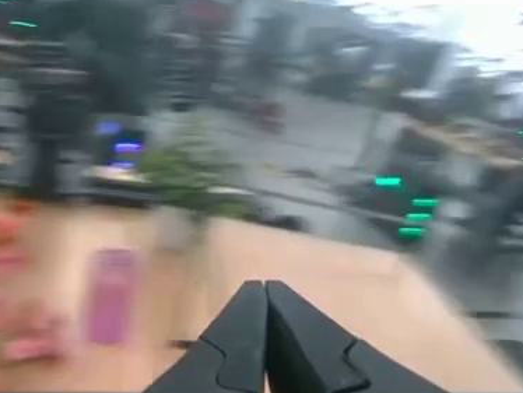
1. The purple vase — how long is it in centimetres?
9.1 cm
